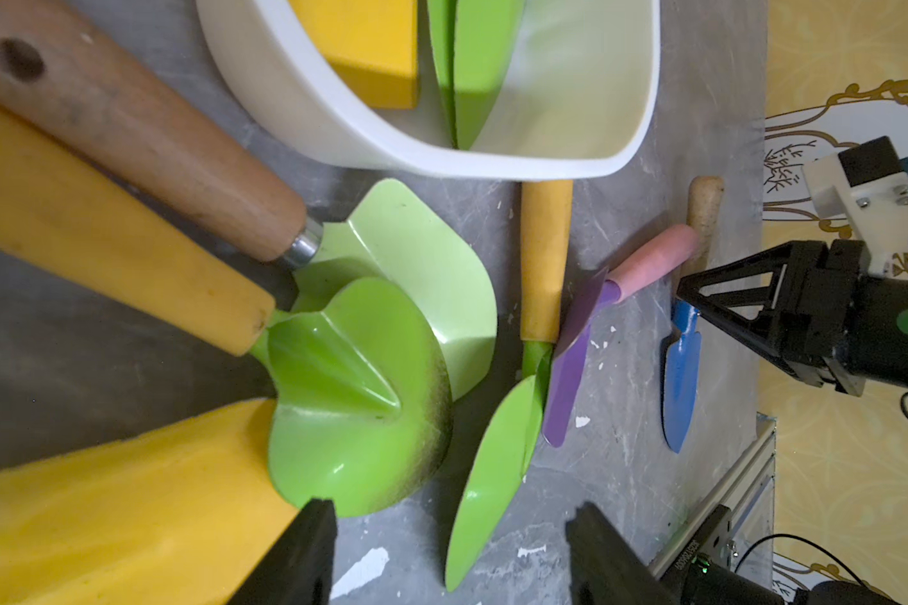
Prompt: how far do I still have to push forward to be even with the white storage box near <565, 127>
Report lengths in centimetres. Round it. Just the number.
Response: 13

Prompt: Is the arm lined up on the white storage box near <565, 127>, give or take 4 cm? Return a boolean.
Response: false

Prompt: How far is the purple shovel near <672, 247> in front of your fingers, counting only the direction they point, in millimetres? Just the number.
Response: 209

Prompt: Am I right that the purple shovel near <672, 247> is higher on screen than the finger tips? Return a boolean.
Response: true

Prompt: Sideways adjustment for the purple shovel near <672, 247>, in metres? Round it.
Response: right by 0.16

